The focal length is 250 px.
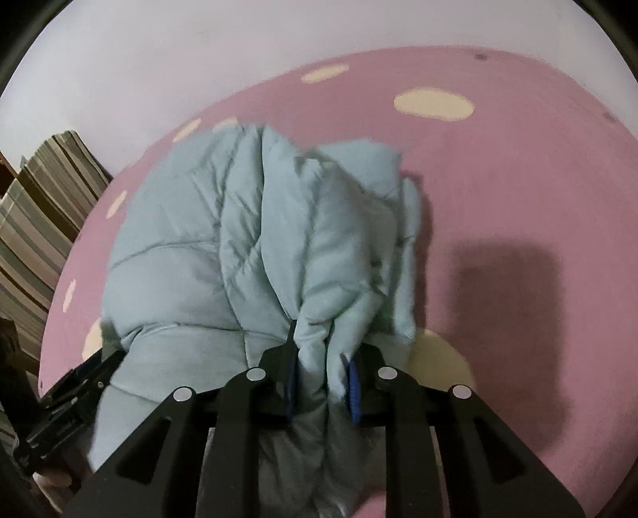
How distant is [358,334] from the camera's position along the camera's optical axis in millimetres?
96

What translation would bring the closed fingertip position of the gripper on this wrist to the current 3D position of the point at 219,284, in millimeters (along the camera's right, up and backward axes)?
(-61, 26, -3)

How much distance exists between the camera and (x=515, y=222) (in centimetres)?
12.4

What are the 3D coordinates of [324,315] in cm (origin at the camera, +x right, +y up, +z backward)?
(0.0, -2.0, -9.8)

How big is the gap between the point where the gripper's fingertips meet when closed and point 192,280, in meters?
0.08

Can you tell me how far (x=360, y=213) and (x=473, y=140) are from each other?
6.24 inches

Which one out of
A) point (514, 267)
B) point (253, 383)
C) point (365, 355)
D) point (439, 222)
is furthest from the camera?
point (439, 222)

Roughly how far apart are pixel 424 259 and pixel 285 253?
80 mm

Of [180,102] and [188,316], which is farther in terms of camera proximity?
[180,102]

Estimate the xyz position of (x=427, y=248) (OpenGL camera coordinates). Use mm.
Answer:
(62, 11, -137)

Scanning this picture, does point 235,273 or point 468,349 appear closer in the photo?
point 468,349

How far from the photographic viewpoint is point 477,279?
0.12m

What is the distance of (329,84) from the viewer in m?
0.31

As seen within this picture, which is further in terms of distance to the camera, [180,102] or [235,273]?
[180,102]

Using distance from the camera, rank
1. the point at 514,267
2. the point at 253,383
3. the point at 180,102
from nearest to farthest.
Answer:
the point at 253,383 < the point at 514,267 < the point at 180,102

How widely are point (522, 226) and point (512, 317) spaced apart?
6.6cm

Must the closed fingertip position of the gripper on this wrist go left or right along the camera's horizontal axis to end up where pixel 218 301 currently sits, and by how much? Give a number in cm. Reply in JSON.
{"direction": "left", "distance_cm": 6.1}

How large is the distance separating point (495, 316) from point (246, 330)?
137mm

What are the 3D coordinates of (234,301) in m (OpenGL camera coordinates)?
(-0.050, -0.019, -0.129)

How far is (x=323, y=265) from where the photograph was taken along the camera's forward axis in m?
0.11

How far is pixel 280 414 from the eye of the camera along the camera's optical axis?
0.211 feet

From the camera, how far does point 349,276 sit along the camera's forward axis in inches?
4.07

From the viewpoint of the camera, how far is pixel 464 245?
130 millimetres

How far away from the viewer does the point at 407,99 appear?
231 mm

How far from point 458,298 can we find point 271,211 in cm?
11.2

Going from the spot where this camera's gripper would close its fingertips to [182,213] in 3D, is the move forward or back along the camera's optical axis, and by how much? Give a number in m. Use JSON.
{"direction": "forward", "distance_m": 0.023}
